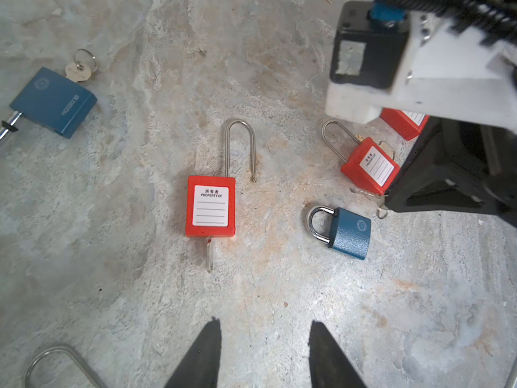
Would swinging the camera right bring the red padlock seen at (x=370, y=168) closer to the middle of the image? Yes
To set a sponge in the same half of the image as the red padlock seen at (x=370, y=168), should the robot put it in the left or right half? Right
